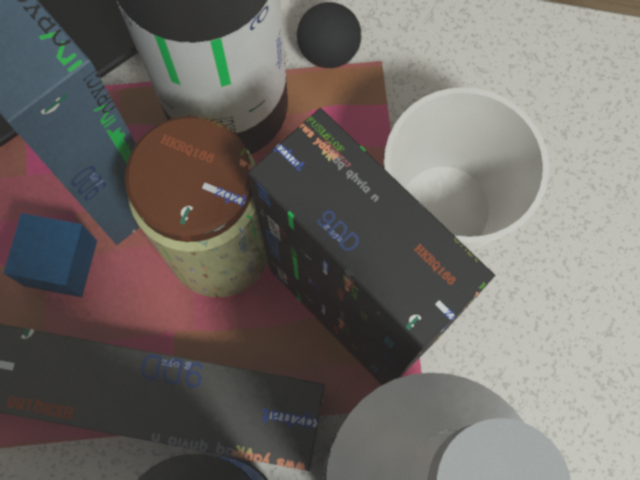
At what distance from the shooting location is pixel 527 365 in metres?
0.504

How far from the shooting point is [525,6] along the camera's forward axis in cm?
56.3

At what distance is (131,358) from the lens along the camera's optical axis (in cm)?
46.3

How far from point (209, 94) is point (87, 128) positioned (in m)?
0.078

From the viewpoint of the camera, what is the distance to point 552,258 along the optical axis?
52.0cm

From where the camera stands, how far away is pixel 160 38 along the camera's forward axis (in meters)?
0.389

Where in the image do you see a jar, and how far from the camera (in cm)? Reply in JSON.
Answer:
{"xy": [198, 204], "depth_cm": 38.5}

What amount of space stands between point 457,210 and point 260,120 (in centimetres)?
12.8

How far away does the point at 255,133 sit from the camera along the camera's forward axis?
0.507 m

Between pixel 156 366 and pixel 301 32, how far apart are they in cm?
21.3

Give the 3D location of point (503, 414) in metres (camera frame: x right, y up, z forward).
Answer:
(0.062, -0.059, 0.294)

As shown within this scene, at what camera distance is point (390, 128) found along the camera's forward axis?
0.538 meters

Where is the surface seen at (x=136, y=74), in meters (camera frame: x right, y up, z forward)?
(-0.115, 0.104, 0.550)

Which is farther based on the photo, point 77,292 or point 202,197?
point 77,292

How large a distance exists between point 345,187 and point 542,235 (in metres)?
0.220

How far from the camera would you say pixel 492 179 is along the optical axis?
50.9cm

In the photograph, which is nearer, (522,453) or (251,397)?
(522,453)

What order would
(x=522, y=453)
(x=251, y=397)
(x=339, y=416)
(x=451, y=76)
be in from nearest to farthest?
(x=522, y=453) → (x=251, y=397) → (x=339, y=416) → (x=451, y=76)
